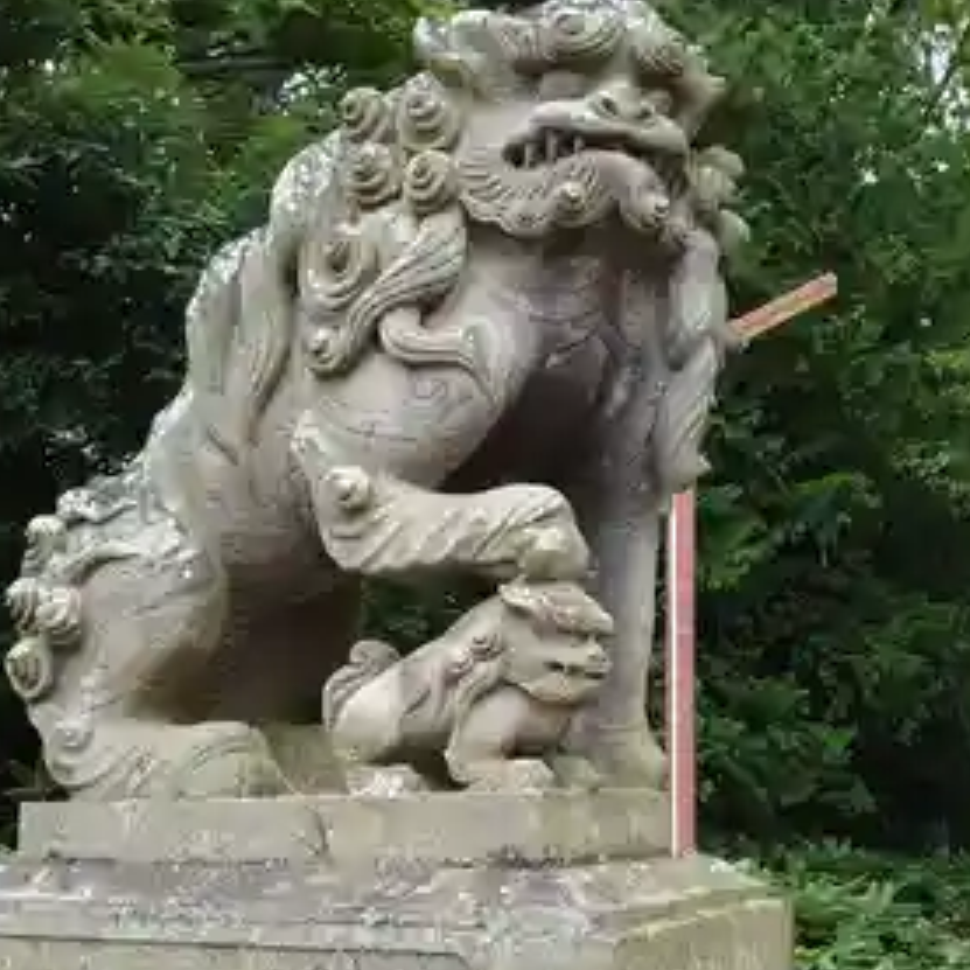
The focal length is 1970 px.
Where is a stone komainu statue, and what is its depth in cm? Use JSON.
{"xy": [407, 418], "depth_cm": 268.6}
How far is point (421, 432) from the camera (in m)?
2.69
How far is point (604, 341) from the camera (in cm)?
279.0
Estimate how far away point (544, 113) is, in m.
2.67
